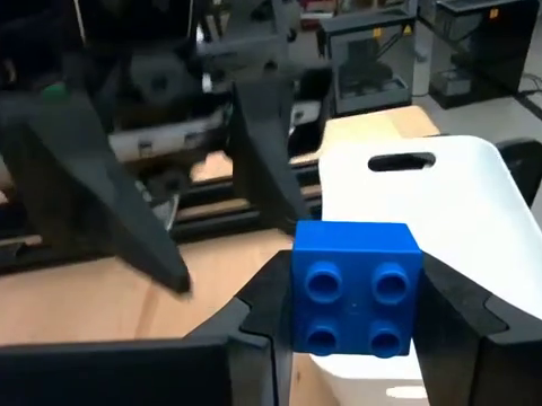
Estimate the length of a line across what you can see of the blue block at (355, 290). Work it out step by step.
Actual size ≈ 3.7 cm
Endpoints: (354, 353), (357, 223)
Apparent size = √((357 − 354)² + (353 − 223)²) = 130 px
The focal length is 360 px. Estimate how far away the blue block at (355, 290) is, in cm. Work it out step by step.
Depth = focal length × actual size / apparent size = 360 × 3.7 / 130 = 10.2 cm
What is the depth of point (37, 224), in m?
0.136
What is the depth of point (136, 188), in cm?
12.4
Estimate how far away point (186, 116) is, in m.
0.166
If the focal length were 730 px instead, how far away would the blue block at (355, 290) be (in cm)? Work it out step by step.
Depth = focal length × actual size / apparent size = 730 × 3.7 / 130 = 20.8 cm
